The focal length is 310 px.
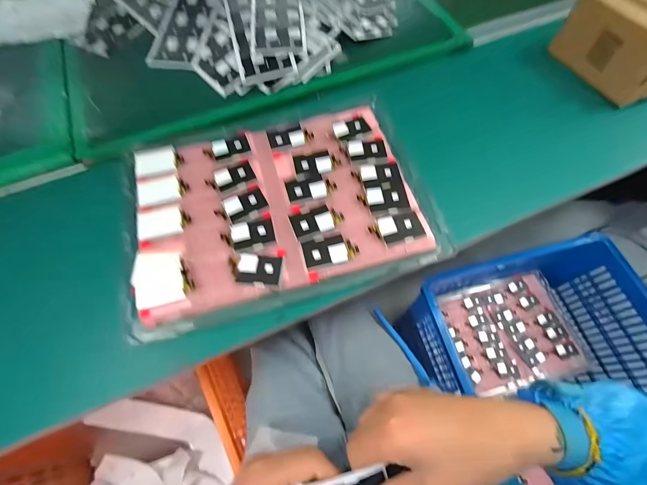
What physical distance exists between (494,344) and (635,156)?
0.46m

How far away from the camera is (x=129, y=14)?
52.2 cm

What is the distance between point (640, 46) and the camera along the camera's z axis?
1.316ft

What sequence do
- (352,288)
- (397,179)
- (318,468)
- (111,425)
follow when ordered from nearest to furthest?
(318,468) < (352,288) < (397,179) < (111,425)

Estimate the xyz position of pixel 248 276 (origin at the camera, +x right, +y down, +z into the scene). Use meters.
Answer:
(-0.077, 0.035, 0.323)

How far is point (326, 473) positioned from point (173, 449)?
2.398 feet

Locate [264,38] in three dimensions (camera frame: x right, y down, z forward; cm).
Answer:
(-8.7, -29.8, 46.0)

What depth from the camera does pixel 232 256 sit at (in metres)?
0.33

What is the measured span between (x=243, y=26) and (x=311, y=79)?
13.3 cm

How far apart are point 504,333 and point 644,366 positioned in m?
0.29

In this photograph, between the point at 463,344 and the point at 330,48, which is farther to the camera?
the point at 463,344

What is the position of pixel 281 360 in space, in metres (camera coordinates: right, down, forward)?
(-0.073, 0.207, 0.550)

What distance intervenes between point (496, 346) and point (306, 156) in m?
0.66

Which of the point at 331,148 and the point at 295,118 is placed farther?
the point at 295,118

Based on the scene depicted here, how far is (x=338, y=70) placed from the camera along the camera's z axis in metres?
0.48

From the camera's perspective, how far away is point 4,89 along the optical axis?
0.43 m

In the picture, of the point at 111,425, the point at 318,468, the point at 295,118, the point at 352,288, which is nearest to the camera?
the point at 318,468

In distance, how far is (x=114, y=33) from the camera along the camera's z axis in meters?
0.50

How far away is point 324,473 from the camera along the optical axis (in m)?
0.25

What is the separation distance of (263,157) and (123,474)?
33.71 inches

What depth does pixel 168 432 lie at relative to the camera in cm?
76.0

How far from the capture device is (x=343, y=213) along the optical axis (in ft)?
1.16

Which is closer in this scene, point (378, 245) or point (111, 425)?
point (378, 245)
